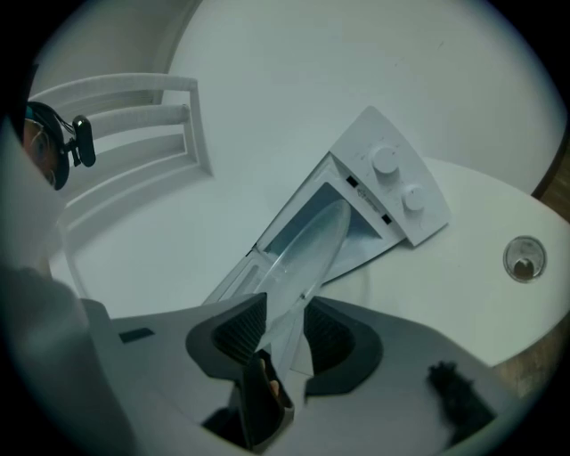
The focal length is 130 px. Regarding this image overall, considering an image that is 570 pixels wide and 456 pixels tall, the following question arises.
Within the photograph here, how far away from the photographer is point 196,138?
70.7 cm

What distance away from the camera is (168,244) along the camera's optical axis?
19.08 inches

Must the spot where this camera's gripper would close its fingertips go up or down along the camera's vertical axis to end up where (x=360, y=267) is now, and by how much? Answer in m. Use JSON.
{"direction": "down", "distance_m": 0.051}

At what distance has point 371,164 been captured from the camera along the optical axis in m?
0.170

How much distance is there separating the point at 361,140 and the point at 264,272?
0.376 metres

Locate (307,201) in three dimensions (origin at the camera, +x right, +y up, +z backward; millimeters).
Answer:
(45, 54, -276)

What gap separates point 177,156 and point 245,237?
818 millimetres

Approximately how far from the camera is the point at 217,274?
539 millimetres

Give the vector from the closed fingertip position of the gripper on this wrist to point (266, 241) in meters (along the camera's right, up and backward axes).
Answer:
(-0.048, 0.012, -0.271)

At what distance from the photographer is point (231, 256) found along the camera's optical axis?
0.619 meters

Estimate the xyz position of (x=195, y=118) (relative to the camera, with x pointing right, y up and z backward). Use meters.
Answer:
(-0.586, 0.702, -0.630)

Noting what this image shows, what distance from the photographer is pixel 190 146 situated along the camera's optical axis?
0.766m

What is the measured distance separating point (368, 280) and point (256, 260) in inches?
11.64

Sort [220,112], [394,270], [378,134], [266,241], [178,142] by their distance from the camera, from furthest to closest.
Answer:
[178,142] > [220,112] > [266,241] > [394,270] > [378,134]

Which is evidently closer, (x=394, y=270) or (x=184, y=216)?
(x=394, y=270)

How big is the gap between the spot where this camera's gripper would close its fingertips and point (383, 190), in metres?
0.208

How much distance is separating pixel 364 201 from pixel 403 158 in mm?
101

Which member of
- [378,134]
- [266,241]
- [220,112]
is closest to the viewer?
[378,134]

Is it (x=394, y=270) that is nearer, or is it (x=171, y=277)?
(x=394, y=270)

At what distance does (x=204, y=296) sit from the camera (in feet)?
1.514

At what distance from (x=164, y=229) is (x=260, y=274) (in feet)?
1.738

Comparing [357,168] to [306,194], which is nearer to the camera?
[357,168]

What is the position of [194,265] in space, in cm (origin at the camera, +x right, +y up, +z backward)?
(-39.5, -16.6, -50.5)

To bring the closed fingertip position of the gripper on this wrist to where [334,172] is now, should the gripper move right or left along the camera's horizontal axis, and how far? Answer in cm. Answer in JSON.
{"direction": "right", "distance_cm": 9.4}

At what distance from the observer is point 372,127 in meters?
0.144

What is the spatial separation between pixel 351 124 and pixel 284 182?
1.595 ft

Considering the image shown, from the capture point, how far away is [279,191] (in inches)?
26.18
